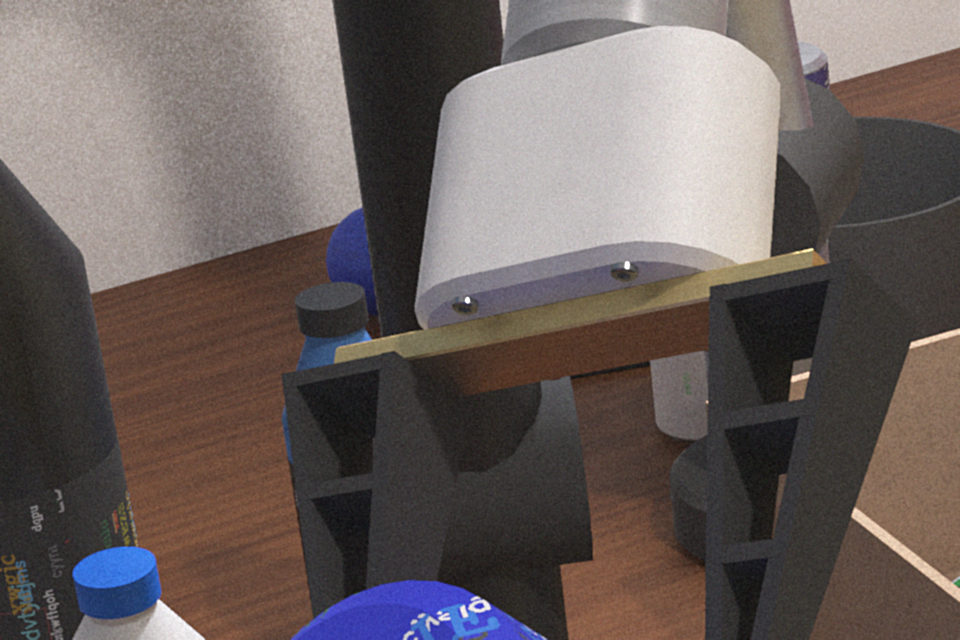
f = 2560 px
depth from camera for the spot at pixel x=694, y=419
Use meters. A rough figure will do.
1.3 meters.
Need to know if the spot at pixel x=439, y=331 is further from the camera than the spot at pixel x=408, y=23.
Nope.
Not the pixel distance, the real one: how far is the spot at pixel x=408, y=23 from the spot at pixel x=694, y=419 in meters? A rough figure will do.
0.6 meters.
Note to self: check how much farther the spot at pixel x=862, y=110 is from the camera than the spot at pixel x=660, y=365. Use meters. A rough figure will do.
0.5 meters.
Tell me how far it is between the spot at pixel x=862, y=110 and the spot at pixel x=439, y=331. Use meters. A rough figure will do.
1.3 meters.
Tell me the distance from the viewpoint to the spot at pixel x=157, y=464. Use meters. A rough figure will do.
1.4 meters.
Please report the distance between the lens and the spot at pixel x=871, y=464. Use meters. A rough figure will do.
1.1 meters.
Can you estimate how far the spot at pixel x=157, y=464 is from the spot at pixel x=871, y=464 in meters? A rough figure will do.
0.4 meters.
